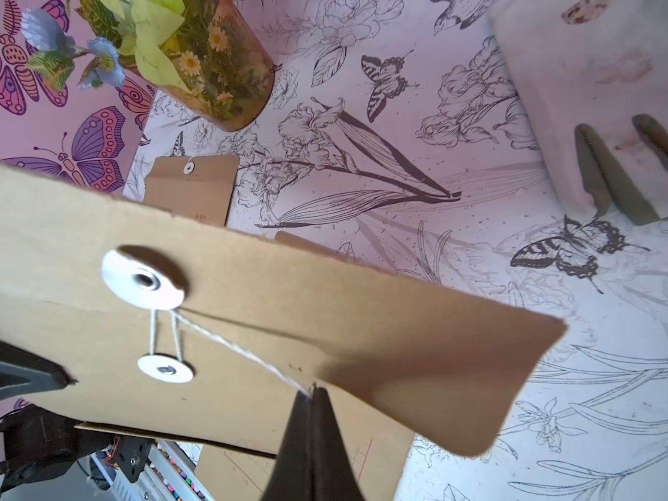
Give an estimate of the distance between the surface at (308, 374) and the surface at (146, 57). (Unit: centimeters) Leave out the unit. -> 30.8
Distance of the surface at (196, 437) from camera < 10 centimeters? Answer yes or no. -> No
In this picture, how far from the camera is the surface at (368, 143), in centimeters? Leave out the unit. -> 36.3
